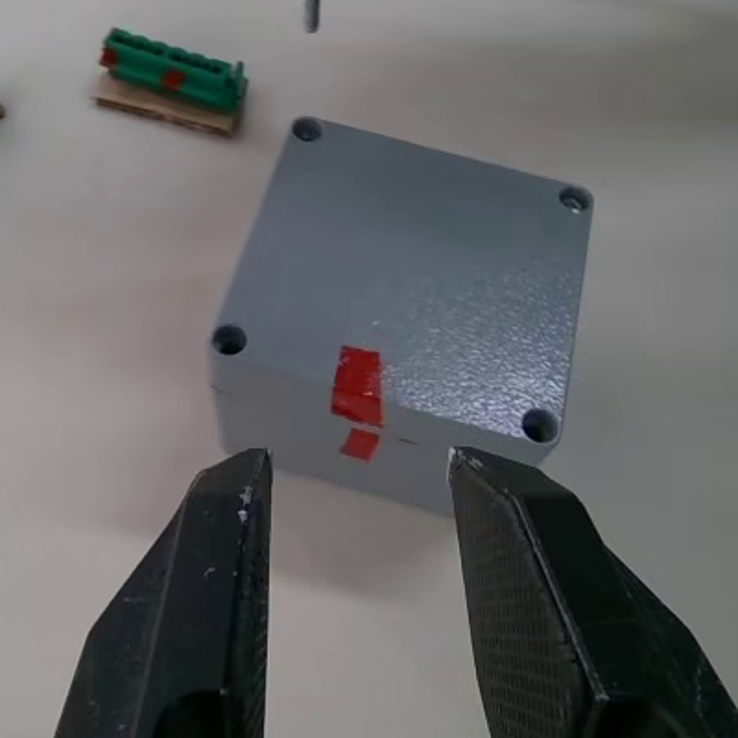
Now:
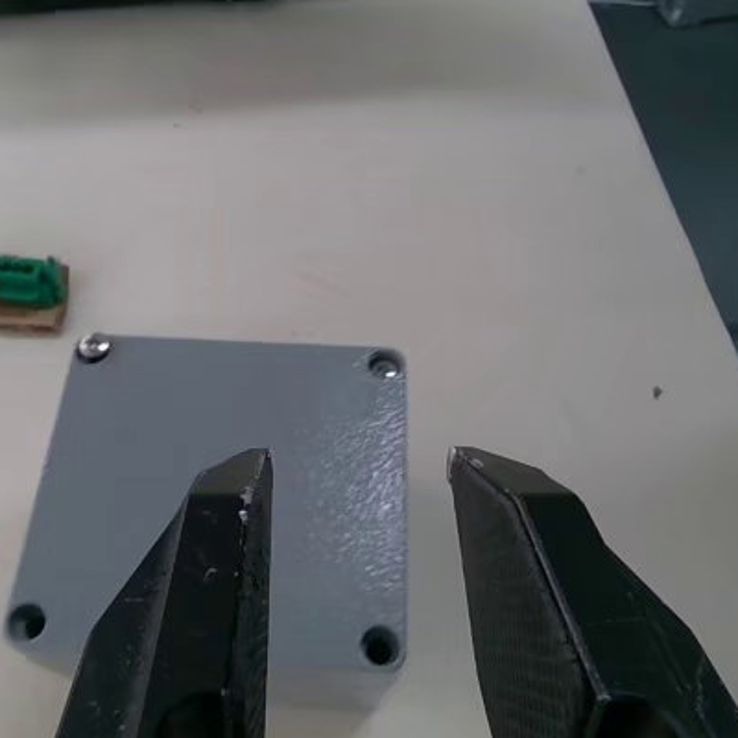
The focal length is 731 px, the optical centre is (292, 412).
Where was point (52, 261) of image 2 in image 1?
[240, 67]
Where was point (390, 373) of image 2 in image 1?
[575, 210]
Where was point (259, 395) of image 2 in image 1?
[453, 204]
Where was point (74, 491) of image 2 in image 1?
[280, 247]
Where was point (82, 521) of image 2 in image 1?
[283, 273]
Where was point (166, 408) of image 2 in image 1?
[369, 197]
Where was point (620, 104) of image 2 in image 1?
out of view
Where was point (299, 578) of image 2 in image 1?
[471, 362]
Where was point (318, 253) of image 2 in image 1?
[486, 120]
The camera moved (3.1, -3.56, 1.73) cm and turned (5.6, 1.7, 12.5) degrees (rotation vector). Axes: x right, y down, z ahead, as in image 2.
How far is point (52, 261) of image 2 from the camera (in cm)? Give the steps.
In image 1: (240, 67)
Lens distortion: small
Without the rotation = (240, 67) rotated by (-5.6, -1.7, -12.5) degrees = (157, 170)
Shift in x = 157 - 52 = 105 px
Pixels from centre = 157 - 292 = -135 px
Depth = (focal length * move right - pixels from centre * move ahead) / shift = (731 * 3.1 - (-135) * 1.73) / 105 = (2266.1 - (-233.55)) / 105 = 2499.65 / 105 = 23.8 cm
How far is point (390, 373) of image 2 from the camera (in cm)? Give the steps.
In image 1: (575, 210)
Lens distortion: small
Without the rotation = (575, 210) rotated by (-5.6, -1.7, -12.5) degrees = (503, 235)
Shift in y = 235 - 373 = -138 px
Pixels from centre = 235 - 412 = -177 px
Depth = (focal length * move down - pixels from centre * move ahead) / shift = (731 * (-3.56) - (-177) * 1.73) / (-138) = (-2602.36 - (-306.21)) / (-138) = -2296.15 / (-138) = 16.6 cm
